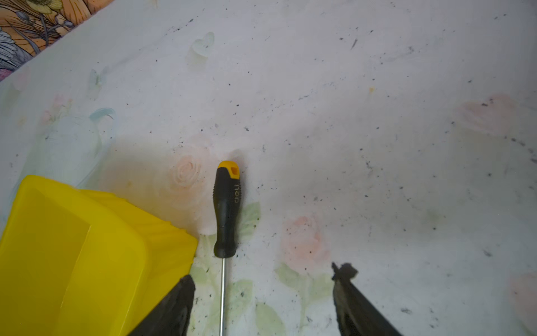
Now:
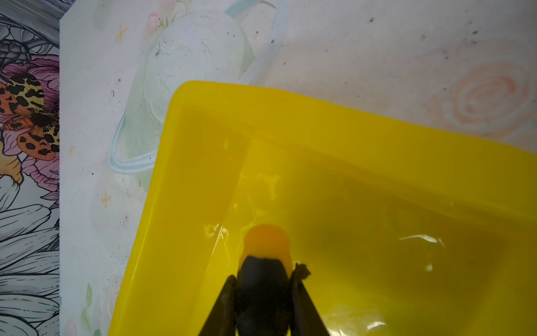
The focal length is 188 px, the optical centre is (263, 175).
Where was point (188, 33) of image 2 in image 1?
[67, 127]
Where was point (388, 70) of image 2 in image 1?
[156, 157]
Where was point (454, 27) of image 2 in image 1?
[176, 139]
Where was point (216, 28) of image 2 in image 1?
[83, 126]
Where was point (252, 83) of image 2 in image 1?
[100, 161]
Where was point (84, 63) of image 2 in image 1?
out of view
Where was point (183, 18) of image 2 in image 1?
[65, 117]
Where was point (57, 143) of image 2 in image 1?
out of view
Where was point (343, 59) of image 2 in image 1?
[140, 150]
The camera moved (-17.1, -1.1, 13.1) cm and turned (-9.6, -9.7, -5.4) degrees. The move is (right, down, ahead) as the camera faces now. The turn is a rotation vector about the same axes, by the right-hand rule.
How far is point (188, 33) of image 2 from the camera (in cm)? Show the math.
Same point in image 1: (67, 127)
Lens distortion: small, but non-square pixels can throw off triangulation
Depth ≈ 20.3 cm
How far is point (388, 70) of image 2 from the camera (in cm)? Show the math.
Same point in image 1: (156, 157)
Lens distortion: small, but non-square pixels can throw off triangulation
Depth ≈ 12.1 cm
